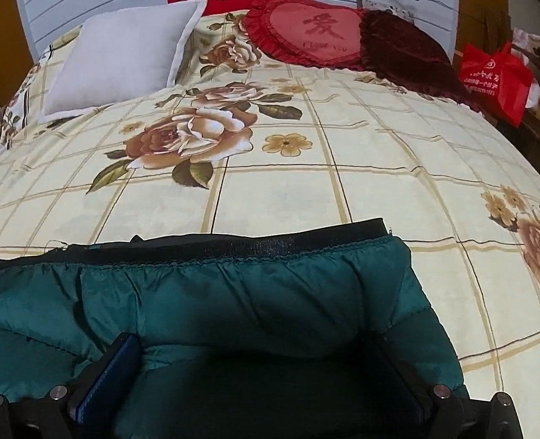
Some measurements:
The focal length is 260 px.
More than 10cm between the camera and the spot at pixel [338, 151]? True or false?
True.
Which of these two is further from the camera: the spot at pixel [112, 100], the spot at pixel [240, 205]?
spot at pixel [112, 100]
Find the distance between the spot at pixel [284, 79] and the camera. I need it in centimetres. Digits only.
49.0
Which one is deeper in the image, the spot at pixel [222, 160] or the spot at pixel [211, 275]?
spot at pixel [222, 160]
